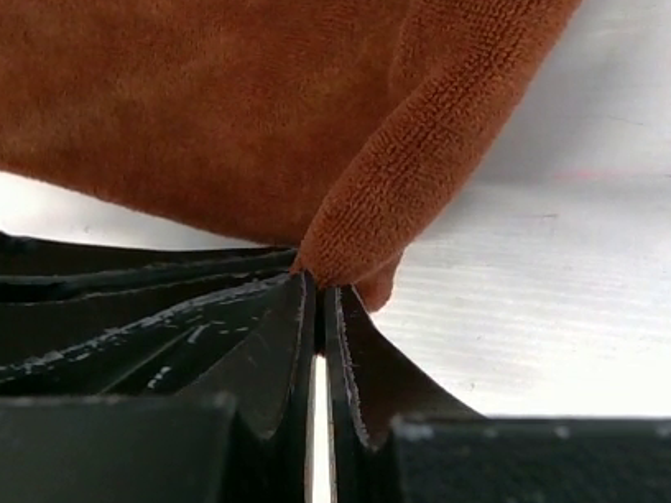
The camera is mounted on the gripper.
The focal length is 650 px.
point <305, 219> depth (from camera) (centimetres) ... 18.5
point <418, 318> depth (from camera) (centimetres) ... 20.6
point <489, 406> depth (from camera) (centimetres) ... 21.1
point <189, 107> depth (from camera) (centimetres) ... 18.4
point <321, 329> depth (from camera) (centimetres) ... 12.2
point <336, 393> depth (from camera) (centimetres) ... 8.4
